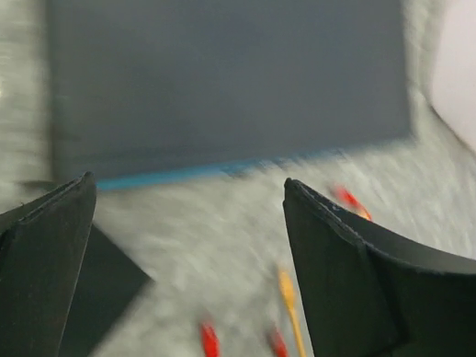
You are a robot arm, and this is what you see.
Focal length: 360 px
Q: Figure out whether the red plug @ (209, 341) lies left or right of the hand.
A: Looks like right.
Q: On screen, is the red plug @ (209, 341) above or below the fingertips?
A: In the shot, the red plug @ (209, 341) is below the fingertips.
